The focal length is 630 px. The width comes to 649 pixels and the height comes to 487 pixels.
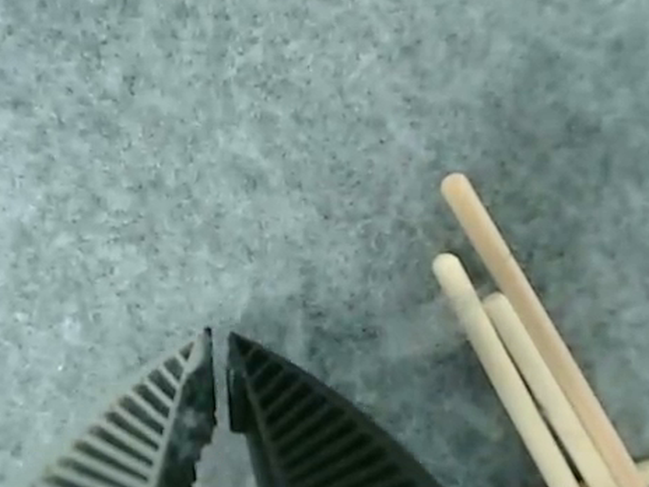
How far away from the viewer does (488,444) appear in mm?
142

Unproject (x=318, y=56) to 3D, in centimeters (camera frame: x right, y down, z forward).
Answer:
(-0.1, -3.9, 13.4)

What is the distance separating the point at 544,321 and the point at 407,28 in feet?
0.222

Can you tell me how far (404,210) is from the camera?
137mm

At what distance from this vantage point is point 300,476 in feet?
0.292

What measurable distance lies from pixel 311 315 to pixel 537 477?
0.064 m

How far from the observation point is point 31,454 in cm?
12.7

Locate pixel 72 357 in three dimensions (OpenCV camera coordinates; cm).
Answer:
(-5.3, 2.4, 12.8)

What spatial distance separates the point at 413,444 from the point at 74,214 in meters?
0.088

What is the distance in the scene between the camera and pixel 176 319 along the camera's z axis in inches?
5.17

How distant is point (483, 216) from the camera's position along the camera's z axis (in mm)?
134

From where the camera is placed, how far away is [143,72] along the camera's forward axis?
12.9 cm

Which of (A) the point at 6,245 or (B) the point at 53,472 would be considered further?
(A) the point at 6,245

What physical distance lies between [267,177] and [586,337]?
0.079m

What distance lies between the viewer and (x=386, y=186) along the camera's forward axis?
0.137m

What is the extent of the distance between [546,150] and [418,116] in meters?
0.029

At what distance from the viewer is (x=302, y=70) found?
5.26 inches

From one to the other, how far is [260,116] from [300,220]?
2.3 cm

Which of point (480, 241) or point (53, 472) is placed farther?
point (480, 241)

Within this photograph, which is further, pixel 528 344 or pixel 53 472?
pixel 528 344

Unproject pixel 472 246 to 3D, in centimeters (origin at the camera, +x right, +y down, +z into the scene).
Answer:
(3.2, 0.1, 14.0)
